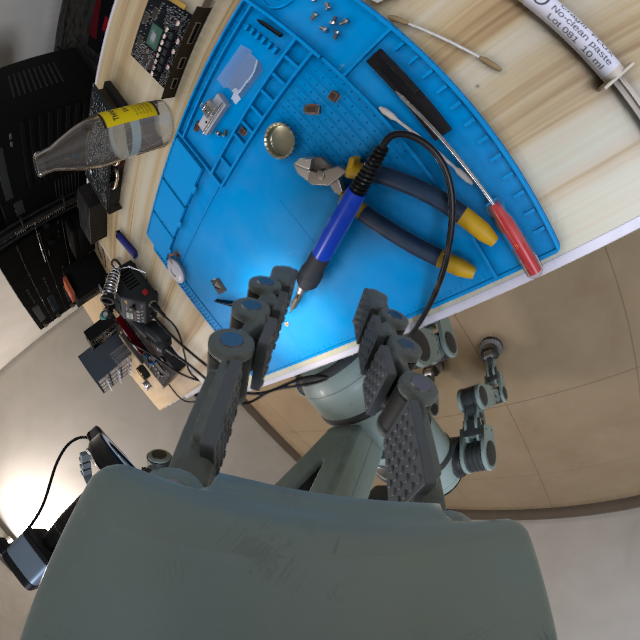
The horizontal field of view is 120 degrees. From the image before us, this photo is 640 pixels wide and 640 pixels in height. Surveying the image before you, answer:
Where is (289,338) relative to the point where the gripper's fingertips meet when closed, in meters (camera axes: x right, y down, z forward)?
(-0.039, 0.026, 0.213)

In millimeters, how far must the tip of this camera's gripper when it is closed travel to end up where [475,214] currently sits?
111

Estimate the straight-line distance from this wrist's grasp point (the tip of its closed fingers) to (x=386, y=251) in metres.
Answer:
0.103

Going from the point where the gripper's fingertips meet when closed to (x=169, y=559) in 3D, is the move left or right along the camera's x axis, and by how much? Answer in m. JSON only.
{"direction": "left", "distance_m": 0.022}

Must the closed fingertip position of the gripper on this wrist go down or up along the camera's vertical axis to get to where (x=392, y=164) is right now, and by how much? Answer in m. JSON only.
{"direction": "up", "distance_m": 0.101}

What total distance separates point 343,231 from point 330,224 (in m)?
0.011

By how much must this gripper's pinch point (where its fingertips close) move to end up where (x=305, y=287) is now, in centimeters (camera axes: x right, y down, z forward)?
(-1.5, -2.5, 11.9)

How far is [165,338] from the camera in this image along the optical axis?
1.961 feet

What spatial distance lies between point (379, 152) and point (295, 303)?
178 mm

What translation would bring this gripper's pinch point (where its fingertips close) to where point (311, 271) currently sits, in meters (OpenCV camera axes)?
(-0.010, -0.037, 0.102)

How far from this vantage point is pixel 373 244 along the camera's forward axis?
0.751ft

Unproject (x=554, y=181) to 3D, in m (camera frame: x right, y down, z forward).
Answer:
(0.140, -0.082, 0.131)

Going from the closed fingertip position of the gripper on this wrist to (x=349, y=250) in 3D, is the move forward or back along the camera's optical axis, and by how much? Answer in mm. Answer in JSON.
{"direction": "forward", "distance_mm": 95}

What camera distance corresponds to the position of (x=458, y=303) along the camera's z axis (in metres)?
0.217

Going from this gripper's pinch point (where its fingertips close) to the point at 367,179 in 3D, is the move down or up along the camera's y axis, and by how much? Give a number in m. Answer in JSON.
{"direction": "up", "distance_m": 0.083}

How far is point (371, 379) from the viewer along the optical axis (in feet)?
0.381

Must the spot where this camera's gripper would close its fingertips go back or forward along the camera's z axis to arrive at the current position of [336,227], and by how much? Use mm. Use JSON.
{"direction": "forward", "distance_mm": 58}

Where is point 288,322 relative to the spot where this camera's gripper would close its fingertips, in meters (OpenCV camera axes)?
(-0.038, 0.006, 0.196)

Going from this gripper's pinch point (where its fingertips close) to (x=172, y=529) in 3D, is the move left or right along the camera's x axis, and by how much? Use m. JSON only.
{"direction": "left", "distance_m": 0.022}
